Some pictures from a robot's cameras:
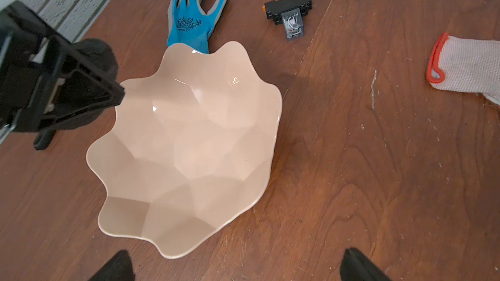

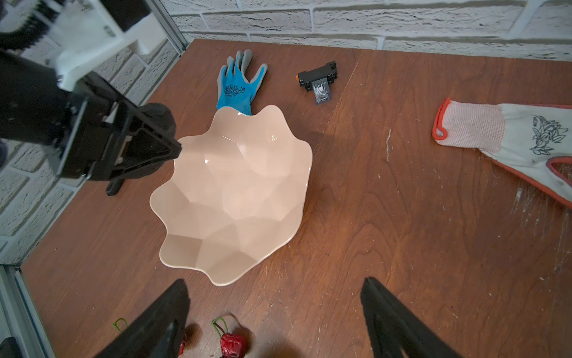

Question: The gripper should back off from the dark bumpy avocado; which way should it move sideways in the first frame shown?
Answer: right

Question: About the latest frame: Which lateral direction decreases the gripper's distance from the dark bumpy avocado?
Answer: left

